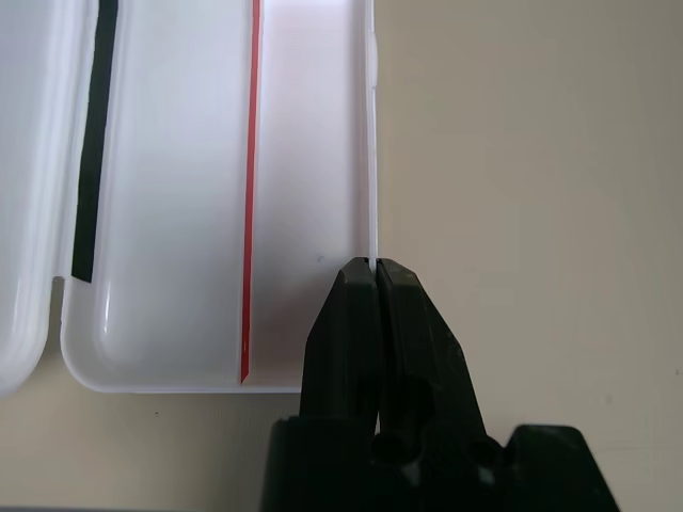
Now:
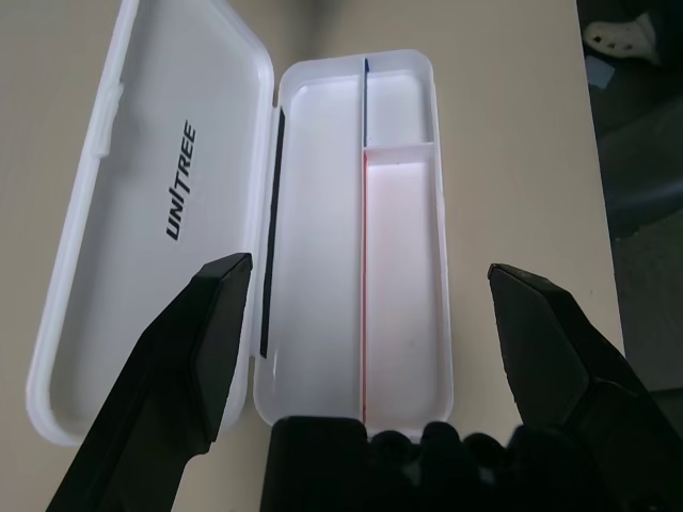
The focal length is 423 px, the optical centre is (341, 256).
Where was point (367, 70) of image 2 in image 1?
out of view
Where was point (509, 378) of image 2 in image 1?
on the gripper
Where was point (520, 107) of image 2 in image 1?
[646, 71]
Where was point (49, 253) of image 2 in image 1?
out of view
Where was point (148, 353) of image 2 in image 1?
on the gripper
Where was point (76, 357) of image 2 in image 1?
out of view
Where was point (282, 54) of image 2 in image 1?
out of view
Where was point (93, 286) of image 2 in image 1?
out of view
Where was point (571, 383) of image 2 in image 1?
on the gripper
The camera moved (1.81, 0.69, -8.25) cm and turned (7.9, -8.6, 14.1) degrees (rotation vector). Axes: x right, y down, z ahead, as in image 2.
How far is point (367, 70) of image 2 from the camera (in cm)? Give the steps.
Same point in image 1: out of view, so can't triangulate
Depth: about 24.5 cm
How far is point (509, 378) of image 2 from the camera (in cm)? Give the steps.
Same point in image 1: it moves with the camera, so can't triangulate
Depth: about 10.7 cm
